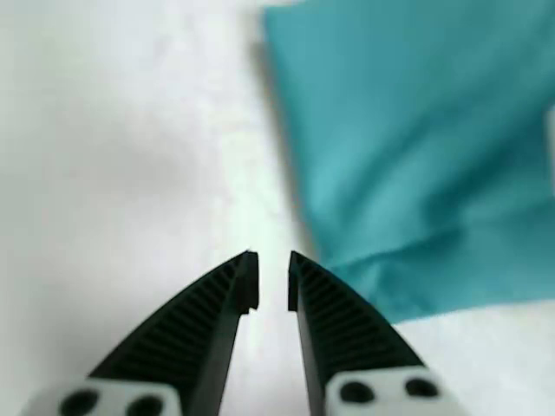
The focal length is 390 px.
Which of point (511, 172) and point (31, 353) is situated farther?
point (31, 353)

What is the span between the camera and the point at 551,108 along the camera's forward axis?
17.0cm

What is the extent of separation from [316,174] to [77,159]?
122 mm

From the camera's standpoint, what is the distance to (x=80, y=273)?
0.702 feet

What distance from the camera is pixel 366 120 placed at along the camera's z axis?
182 millimetres

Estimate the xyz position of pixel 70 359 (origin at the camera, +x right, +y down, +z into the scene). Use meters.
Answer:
(-0.111, 0.088, 0.222)

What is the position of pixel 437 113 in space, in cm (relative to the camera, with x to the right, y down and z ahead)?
(7.6, -4.0, 17.8)

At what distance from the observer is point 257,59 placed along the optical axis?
0.598ft

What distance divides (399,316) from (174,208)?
4.88 inches

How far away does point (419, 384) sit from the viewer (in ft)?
0.250

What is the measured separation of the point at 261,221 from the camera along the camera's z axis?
0.195 metres

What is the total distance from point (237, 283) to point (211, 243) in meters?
0.085

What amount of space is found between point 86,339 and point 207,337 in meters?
0.160

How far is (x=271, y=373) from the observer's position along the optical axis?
210 mm

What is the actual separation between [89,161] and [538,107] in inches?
8.32

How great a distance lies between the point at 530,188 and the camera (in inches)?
6.98

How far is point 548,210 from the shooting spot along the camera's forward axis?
0.588ft

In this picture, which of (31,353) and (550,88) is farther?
(31,353)

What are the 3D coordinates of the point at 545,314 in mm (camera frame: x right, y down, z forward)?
(133, 54, 190)

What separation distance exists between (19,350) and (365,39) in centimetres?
24.8
